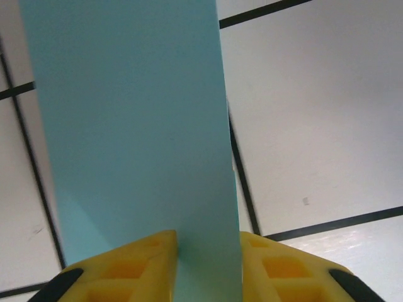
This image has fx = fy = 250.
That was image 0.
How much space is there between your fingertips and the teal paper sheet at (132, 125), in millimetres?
approximately 60 millimeters
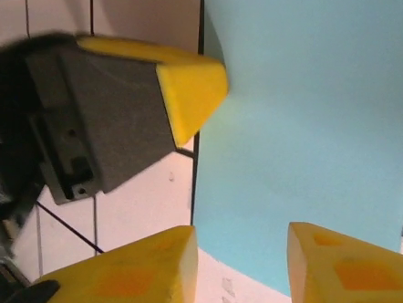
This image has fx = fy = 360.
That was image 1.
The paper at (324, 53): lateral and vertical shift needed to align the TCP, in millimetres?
right by 33 millimeters; up by 31 millimeters
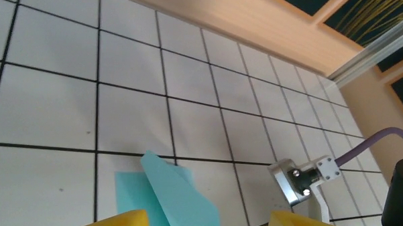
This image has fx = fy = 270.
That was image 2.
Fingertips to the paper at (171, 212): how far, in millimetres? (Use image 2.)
approximately 195 millimeters
